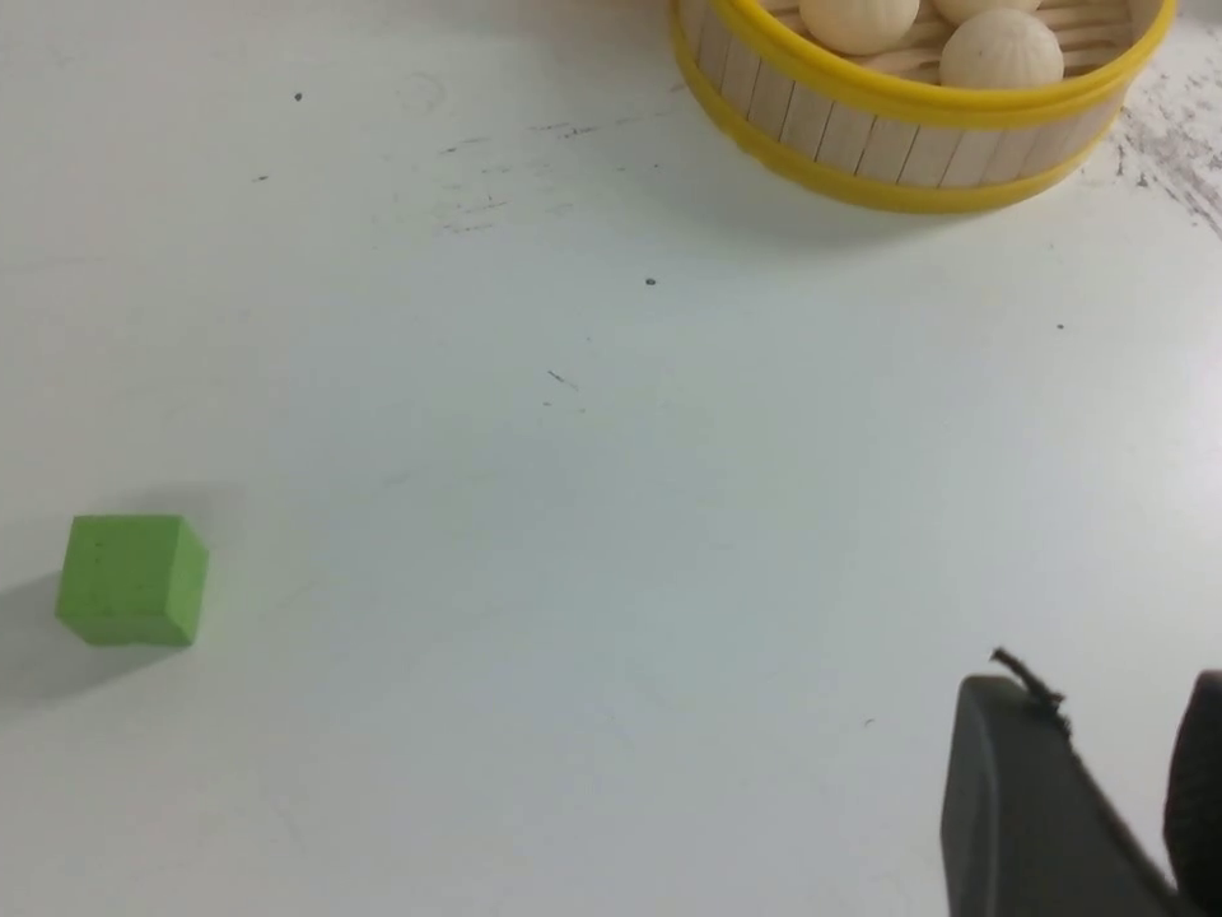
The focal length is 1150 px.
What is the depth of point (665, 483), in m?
0.444
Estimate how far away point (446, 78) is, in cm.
52.8
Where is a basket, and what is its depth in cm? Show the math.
Pixel: (890, 142)
Endpoints: (702, 106), (1119, 106)
Span in the image = 1119 - 702 = 417 px
True span ~ 18.2 cm
Depth = focal length * true span / span in the image = 1150 * 18.2 / 417 = 50.2 cm
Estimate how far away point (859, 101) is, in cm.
46.6
